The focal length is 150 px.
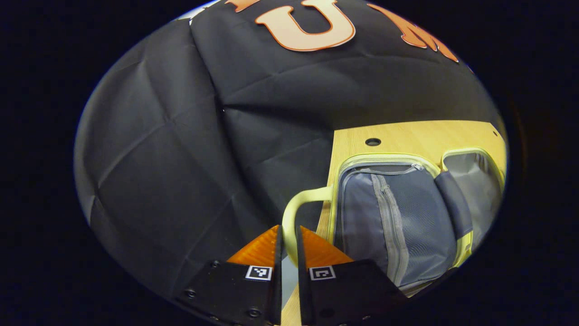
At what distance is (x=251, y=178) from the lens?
71.3 cm

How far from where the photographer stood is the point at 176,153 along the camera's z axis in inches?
15.56

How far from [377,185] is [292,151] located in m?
0.480

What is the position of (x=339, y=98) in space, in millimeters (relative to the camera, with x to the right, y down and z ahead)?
(192, -294, 474)

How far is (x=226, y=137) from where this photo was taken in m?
0.593

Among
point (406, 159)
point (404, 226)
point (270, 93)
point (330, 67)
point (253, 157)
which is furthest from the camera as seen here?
point (253, 157)

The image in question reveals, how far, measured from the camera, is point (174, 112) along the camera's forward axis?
375 mm

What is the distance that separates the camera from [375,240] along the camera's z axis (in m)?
0.167

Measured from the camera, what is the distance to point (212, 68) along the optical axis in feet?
1.344

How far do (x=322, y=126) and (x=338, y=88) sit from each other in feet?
0.699

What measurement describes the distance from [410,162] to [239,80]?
2.086ft

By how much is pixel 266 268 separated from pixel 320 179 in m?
0.714

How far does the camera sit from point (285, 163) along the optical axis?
710 mm

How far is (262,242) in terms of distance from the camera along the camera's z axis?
106 mm

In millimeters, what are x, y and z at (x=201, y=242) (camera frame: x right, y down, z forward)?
(-334, 330, 406)

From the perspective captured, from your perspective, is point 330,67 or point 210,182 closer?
point 330,67

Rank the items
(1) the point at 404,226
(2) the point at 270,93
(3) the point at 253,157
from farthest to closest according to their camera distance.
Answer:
(3) the point at 253,157 > (2) the point at 270,93 > (1) the point at 404,226

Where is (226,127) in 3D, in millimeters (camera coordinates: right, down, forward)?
(-280, -199, 590)

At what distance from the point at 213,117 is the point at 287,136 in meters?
0.348

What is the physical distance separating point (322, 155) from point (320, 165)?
5.8 centimetres

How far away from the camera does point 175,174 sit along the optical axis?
382mm

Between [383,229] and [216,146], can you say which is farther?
[216,146]

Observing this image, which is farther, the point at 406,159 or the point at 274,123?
the point at 274,123
